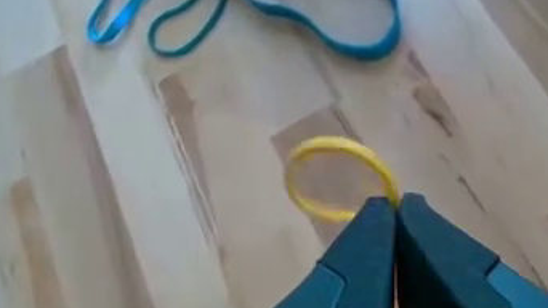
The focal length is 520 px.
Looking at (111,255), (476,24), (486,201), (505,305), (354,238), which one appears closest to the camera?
(505,305)

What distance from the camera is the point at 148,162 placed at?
29.2cm

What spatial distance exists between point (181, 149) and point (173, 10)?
86 mm

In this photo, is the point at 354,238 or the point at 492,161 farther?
the point at 492,161

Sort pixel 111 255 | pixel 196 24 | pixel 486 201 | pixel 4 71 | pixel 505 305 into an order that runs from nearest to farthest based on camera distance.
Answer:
pixel 505 305 → pixel 486 201 → pixel 111 255 → pixel 196 24 → pixel 4 71

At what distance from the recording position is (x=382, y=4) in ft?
0.90

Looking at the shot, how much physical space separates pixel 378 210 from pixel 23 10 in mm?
327

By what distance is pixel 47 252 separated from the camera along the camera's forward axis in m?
0.30

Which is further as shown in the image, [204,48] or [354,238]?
[204,48]

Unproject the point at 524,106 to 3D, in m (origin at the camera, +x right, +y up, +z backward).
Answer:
(0.121, 0.023, -0.237)

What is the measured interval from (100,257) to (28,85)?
0.390 ft

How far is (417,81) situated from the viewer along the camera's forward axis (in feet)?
0.84

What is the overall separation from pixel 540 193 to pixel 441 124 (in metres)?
0.06

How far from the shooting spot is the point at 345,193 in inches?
10.01

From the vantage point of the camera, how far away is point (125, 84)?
1.017 ft

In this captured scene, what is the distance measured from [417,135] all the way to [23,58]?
0.24 meters

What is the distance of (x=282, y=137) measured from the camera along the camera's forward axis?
272mm

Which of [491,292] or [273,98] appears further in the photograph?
[273,98]

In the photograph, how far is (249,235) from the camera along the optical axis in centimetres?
26.4

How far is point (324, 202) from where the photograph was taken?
256 mm

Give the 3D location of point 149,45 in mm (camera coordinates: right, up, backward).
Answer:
(-71, 63, -312)

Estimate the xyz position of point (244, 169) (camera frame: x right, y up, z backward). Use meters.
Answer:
(-0.014, -0.008, -0.274)

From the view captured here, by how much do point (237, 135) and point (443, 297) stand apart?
0.721 ft
